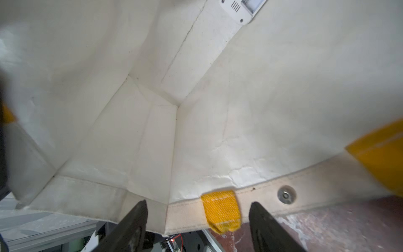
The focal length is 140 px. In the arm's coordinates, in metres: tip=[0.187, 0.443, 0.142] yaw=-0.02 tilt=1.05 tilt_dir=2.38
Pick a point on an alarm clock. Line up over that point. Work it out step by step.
Alarm clock: pixel (237, 9)
Going straight down, the gripper lands at: (252, 191)
Gap right in the picture ≈ -0.019 m
Gap up in the picture ≈ 0.218 m
Picture right, in the arm's axes = (cos(yaw), sin(yaw)) = (cos(-0.02), sin(-0.02)) = (1.000, -0.020)
Picture up, in the arm's axes = (-sin(yaw), cos(yaw)) = (0.020, 1.000)
Move = gap right · picture right + gap up · picture up = -0.019 · (1.000, -0.020) + 0.218 · (0.020, 1.000) = (-0.015, 0.218) m
Target = tip + move = (0.187, 0.443) + (-0.015, 0.218) = (0.172, 0.661) m
Distance to move = √((-0.015)² + 0.218²) = 0.219 m
Lined up already (within 0.02 m)? 0.219 ≥ 0.02, so no
